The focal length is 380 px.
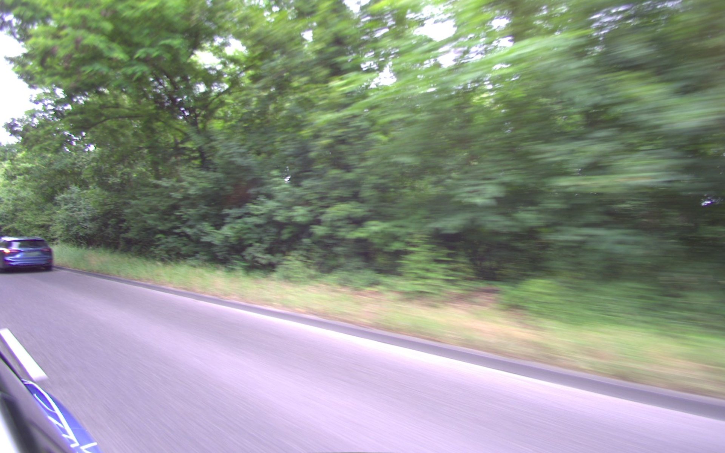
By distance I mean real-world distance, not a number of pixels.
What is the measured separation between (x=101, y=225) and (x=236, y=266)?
43.6 feet

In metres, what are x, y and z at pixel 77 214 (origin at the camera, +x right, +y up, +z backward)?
(-16.61, 0.62, -22.42)

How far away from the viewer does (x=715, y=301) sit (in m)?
4.27

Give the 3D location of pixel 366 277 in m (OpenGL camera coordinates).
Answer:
(0.21, -1.09, -8.15)

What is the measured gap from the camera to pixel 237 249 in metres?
11.7

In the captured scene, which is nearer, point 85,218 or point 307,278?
point 307,278

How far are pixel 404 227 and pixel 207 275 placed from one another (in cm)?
536

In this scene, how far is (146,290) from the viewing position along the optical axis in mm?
10284

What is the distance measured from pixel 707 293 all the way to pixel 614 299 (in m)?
1.40

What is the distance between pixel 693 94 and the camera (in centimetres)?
428

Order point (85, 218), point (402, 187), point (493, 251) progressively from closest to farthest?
point (493, 251) → point (402, 187) → point (85, 218)

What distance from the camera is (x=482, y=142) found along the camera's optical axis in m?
8.38

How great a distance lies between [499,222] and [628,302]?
6.66 ft

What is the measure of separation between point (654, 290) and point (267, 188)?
8161mm

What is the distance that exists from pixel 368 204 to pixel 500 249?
309 cm

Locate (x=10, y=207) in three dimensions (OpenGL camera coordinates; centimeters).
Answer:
(-2722, 140, -2958)

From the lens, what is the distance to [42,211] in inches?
1140

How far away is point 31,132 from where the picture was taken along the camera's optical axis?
1353 cm

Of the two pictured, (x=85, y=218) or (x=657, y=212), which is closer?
(x=657, y=212)

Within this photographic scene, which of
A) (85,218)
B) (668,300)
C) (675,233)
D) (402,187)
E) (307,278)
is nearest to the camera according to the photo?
(668,300)

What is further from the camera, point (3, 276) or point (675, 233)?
point (3, 276)

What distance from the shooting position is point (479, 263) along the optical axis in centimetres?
804

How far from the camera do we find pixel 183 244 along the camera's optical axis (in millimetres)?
12767
